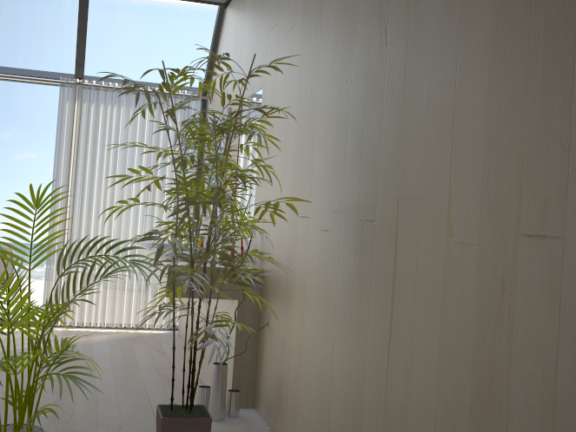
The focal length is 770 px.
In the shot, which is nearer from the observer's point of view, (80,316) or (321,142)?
(321,142)

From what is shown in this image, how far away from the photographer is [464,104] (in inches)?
83.6

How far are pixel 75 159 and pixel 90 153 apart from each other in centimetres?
14

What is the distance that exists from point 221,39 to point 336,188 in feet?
11.5

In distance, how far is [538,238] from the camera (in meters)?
1.75

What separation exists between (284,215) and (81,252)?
1.25 meters

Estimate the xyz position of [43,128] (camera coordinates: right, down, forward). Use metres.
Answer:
(-5.20, -1.86, 16.24)

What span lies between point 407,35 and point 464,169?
2.13 ft

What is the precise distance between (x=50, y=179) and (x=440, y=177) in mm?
15118

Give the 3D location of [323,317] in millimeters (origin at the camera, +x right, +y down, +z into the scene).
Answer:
(148, 420, 3213)

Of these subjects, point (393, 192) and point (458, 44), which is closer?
point (458, 44)

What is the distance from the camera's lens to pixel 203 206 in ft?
9.27

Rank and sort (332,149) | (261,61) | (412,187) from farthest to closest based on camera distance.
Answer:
(261,61)
(332,149)
(412,187)

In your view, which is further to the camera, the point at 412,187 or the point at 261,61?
the point at 261,61

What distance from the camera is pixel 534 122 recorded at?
1.78 metres

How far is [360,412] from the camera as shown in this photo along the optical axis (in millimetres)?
2744

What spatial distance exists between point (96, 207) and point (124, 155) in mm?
499

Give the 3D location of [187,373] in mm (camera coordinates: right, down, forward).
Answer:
(-662, 1034, 5088)

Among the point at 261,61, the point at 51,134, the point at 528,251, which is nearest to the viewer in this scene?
the point at 528,251

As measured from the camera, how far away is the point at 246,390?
4.29 metres

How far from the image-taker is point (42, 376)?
2.87 m

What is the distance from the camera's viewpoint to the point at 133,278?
6548 millimetres

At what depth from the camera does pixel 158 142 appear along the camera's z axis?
6.58 metres
